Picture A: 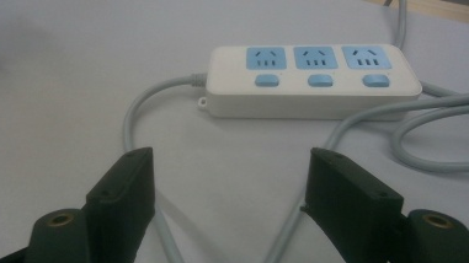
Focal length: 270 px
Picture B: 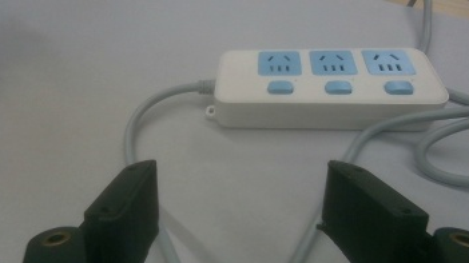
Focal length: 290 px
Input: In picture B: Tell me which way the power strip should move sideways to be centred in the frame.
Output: left
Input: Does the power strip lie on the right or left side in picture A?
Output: right
